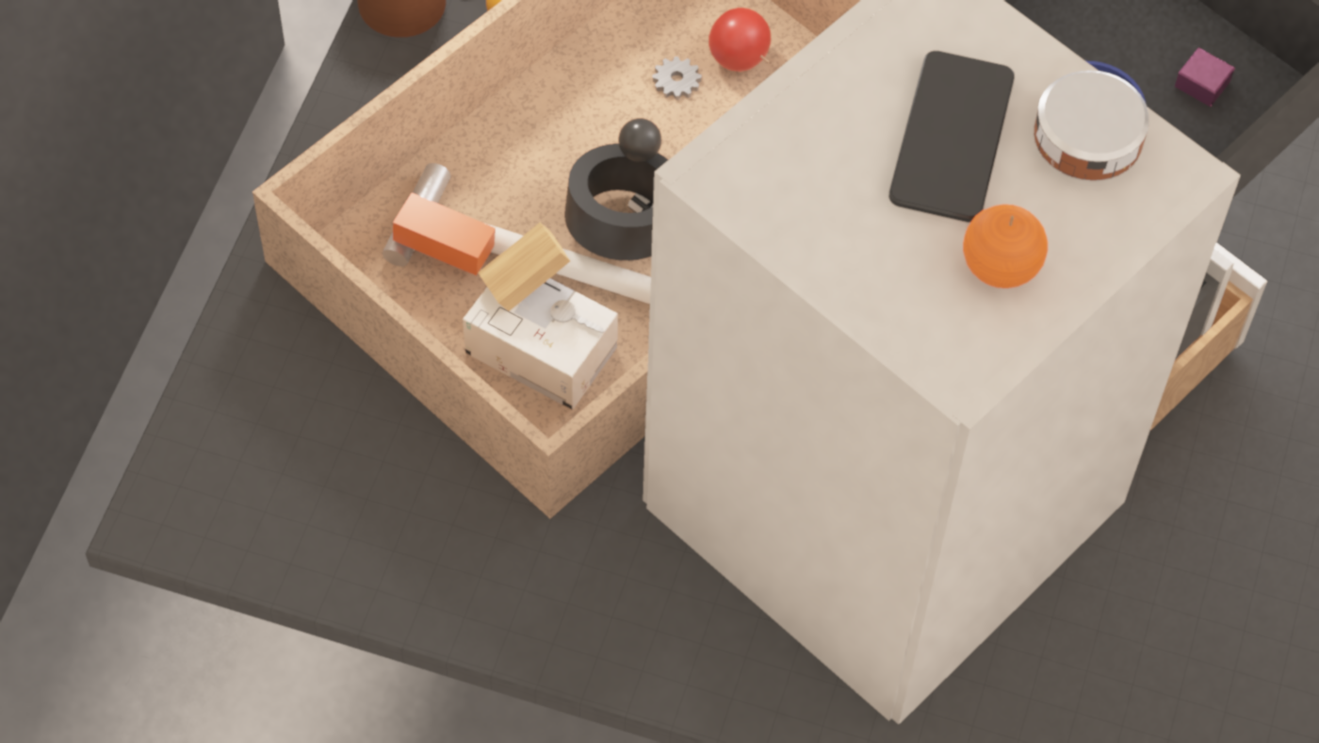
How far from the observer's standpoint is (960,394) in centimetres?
202.0

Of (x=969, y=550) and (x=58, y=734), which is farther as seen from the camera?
(x=58, y=734)

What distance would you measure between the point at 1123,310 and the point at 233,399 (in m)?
0.915

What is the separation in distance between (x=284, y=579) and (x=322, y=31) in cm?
127.0

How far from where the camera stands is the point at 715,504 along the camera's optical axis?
244.3 cm

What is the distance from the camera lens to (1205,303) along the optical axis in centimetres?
244.0

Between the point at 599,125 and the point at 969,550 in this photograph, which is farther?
the point at 599,125

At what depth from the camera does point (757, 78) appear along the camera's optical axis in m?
2.824

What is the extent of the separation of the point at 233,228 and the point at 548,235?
97.6 centimetres

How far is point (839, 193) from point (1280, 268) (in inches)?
30.64

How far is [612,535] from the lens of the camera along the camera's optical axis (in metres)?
2.556

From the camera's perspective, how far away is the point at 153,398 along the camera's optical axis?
3.331 metres

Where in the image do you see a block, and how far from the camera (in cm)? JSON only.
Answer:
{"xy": [444, 234], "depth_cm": 265.2}

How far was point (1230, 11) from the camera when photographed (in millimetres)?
2351

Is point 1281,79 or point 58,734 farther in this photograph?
point 58,734

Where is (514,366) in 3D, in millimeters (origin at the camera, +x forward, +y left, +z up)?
(2613, 137, 5)

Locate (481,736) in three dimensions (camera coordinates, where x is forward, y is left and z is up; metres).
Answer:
(3.116, 0.201, -0.413)

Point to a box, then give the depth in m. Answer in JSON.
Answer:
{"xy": [543, 341], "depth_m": 2.585}

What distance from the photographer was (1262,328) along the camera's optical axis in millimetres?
2687
